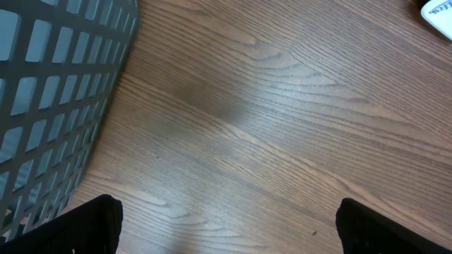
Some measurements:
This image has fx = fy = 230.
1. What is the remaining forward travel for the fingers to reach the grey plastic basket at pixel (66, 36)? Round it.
10 centimeters forward.
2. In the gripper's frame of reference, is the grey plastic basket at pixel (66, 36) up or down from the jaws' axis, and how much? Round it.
6 centimeters up.
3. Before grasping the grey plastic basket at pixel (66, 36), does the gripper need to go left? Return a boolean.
true
